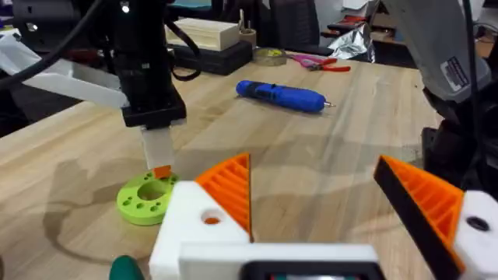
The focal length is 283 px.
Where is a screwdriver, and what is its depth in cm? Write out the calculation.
Position in the image: (280, 96)
Edge pixels: (237, 87), (330, 105)
Size in the image = sqrt((330 - 237)^2 + (105 - 87)^2) = 95 px
True size ≈ 21.6 cm
Depth = focal length * true size / size in the image = 283 * 21.6 / 95 = 64.3 cm
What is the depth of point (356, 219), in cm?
36.6
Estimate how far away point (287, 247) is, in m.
0.106
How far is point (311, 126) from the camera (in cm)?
56.2
